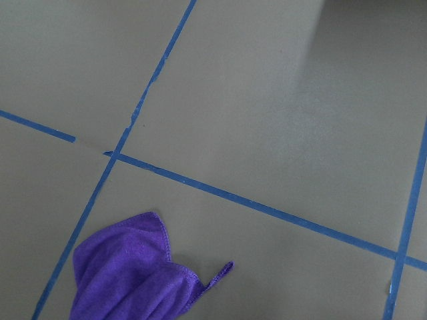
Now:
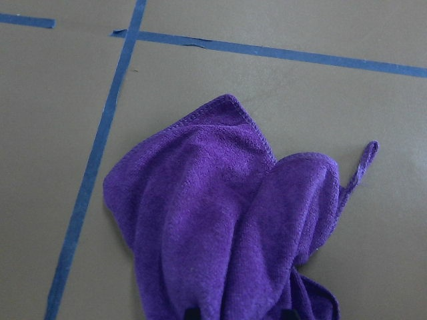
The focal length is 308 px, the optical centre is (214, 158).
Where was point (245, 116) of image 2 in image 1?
[162, 226]
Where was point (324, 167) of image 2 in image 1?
[181, 277]
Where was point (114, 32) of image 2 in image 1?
[105, 152]
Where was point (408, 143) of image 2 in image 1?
[257, 265]
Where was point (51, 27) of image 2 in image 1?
[72, 142]
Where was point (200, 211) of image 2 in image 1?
[108, 285]
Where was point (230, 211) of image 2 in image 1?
[120, 290]
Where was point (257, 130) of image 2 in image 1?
[165, 237]
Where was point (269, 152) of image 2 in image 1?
[168, 252]
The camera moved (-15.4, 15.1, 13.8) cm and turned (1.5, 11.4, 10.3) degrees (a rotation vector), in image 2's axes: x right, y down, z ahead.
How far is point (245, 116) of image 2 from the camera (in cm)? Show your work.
Match in image 1: (162, 226)
Lens distortion: small
Corrected for the turn = (162, 226) rotated by (-1.5, -11.4, -10.3) degrees = (111, 253)
Disparity in y = 253 − 116 = 137 px
Pixels from centre = 253 − 158 = 95 px
Depth = (focal length × move down − pixels from centre × move ahead) ÷ disparity = (308 × 15.1 − 95 × 13.8) ÷ 137 = (4650.8 − 1311) ÷ 137 = 3339.8 ÷ 137 = 24.4 cm
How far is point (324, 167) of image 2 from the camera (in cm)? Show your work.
Match in image 1: (181, 277)
Lens distortion: small
Corrected for the turn = (181, 277) rotated by (-1.5, -11.4, -10.3) degrees = (141, 301)
Disparity in x = 141 − 324 = -183 px
Pixels from centre = 141 − 214 = -73 px
Depth = (focal length × move right − pixels from centre × move ahead) ÷ disparity = (308 × (-15.4) − (-73) × 13.8) ÷ (-183) = (-4743.2 − (-1007.4)) ÷ (-183) = -3735.8 ÷ (-183) = 20.4 cm
